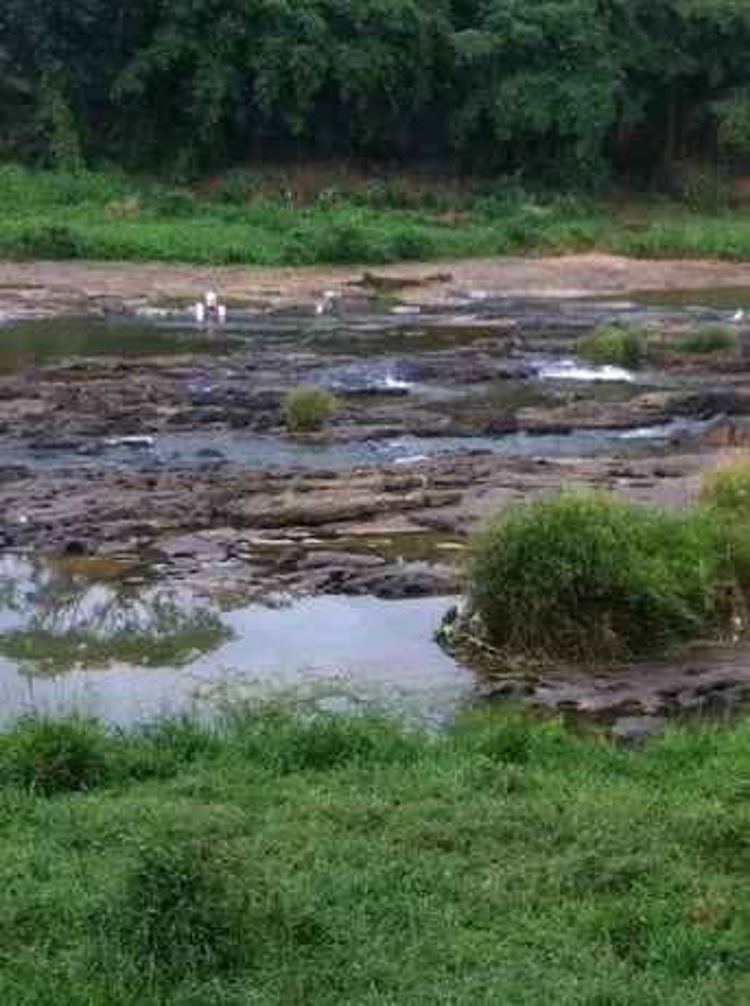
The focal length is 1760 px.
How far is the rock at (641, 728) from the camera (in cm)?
1045.3
